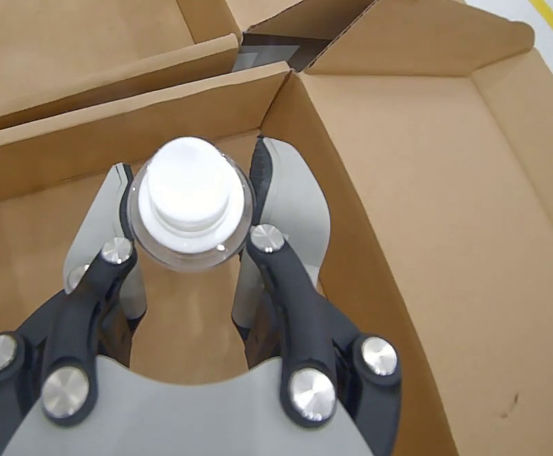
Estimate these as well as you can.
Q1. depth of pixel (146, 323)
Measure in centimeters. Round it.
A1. 20

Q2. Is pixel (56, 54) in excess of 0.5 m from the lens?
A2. No.

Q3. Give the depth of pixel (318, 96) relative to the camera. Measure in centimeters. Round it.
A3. 17

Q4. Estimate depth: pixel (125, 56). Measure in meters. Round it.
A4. 0.21

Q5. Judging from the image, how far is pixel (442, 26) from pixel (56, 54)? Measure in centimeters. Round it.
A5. 26

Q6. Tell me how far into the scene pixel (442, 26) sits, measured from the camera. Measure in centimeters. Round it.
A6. 20

